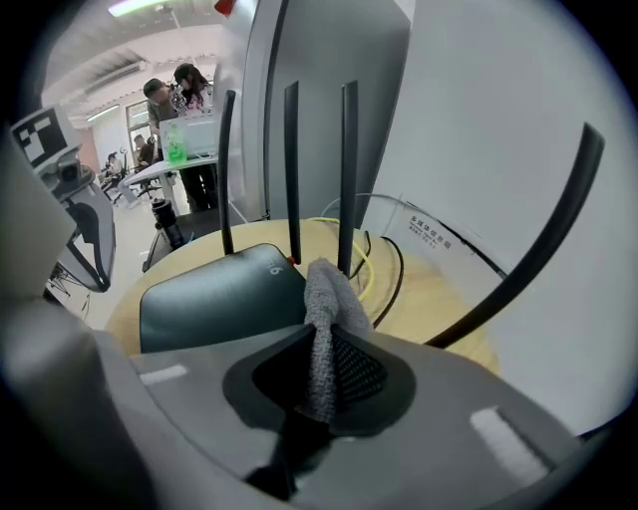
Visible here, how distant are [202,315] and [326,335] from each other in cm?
10.8

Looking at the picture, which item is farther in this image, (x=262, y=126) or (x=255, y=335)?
(x=262, y=126)

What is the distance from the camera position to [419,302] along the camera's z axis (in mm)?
200

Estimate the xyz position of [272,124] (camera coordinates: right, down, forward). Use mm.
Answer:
(-98, -262, 244)

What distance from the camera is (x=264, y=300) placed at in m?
0.129

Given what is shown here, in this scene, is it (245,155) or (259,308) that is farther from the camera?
(245,155)

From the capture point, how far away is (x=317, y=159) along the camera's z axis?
365 millimetres

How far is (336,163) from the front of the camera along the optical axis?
413mm

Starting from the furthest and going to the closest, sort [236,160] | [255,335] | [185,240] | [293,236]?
[185,240] > [236,160] > [293,236] > [255,335]

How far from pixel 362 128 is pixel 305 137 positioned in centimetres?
22.2

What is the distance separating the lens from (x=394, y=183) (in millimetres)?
317

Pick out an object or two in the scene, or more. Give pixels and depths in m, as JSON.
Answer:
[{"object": "router", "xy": [210, 295], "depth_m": 0.123}, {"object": "cloth", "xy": [325, 304], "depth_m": 0.112}]

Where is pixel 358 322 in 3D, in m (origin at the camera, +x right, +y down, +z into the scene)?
(0.031, 0.058, 0.116)

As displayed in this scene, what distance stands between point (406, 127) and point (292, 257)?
0.359m

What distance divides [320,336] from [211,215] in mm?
871

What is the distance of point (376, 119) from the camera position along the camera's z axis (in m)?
0.392

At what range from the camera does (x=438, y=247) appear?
0.823 ft

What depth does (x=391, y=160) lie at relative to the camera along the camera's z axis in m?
0.306
